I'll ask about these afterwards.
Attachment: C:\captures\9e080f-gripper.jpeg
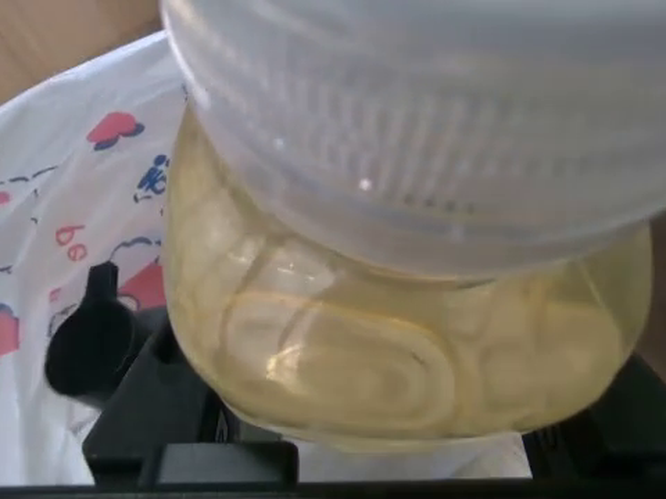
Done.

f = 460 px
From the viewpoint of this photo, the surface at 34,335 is 24.6 cm away.
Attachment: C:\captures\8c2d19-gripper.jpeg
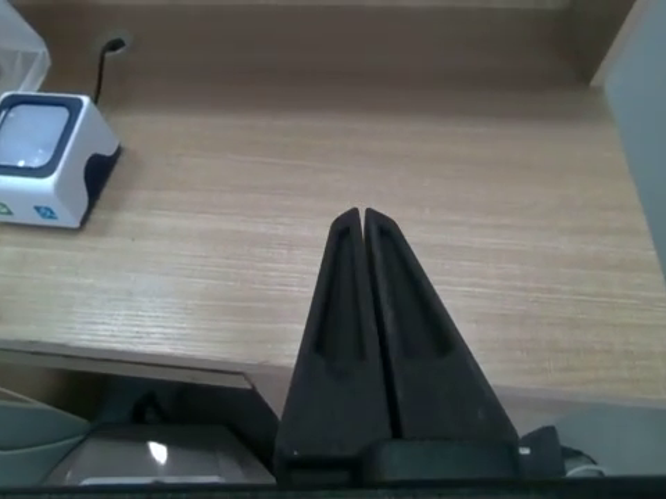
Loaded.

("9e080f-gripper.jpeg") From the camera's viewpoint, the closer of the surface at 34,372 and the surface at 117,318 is the surface at 117,318.
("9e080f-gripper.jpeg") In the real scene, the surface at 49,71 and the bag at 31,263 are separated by 37.1 cm, point to point.
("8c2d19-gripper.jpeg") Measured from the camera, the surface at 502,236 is 42.4 cm away.
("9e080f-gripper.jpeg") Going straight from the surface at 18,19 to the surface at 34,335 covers 40.2 cm.
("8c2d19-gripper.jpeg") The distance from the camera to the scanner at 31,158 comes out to 39.6 cm.
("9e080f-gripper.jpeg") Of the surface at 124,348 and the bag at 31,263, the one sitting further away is the bag at 31,263.
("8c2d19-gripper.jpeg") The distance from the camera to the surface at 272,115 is 51.0 cm.
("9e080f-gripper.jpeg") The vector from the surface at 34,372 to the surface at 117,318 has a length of 14.3 cm.
